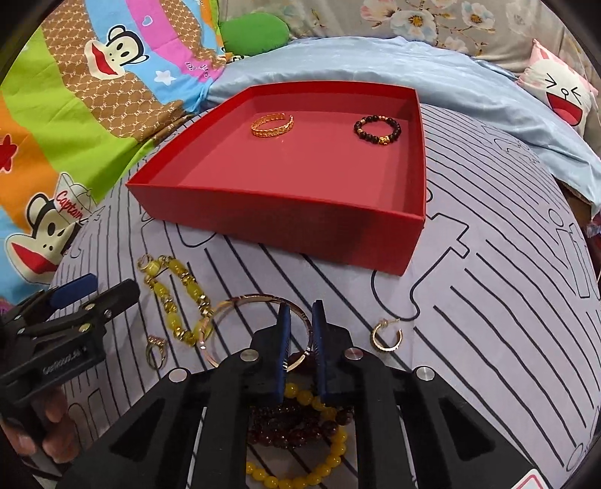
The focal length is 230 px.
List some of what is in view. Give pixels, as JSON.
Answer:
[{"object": "gold chain cuff", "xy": [272, 126]}, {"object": "rose-gold bangle", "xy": [240, 301]}, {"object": "chunky yellow bracelet", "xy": [173, 297]}, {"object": "dark bead bracelet", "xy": [378, 130]}, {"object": "hoop earring", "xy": [387, 337]}, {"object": "ring", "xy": [156, 350]}]

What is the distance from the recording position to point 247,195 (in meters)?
0.120

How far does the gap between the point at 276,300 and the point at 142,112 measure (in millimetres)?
539

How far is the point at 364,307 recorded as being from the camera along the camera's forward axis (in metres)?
0.127

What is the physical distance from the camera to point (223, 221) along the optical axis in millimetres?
153

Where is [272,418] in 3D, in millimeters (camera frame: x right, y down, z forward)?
(-15, 82, 94)

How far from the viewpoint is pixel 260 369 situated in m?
0.073

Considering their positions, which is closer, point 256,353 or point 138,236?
point 256,353

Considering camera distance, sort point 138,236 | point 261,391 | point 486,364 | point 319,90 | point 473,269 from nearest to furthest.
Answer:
point 261,391 < point 486,364 < point 473,269 < point 138,236 < point 319,90

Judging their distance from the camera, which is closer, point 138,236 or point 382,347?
point 382,347

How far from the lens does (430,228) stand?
14.9 centimetres

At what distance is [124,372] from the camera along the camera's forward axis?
0.118 metres

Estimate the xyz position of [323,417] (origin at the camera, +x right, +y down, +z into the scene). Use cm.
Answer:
(1.1, 7.9, 9.2)

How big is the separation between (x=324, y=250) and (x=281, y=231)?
2.8 centimetres

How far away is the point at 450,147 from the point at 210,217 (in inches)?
10.14

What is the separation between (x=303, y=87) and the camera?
0.861 ft

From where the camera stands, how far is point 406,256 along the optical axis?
0.376 feet

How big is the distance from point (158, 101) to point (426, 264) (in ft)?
2.009
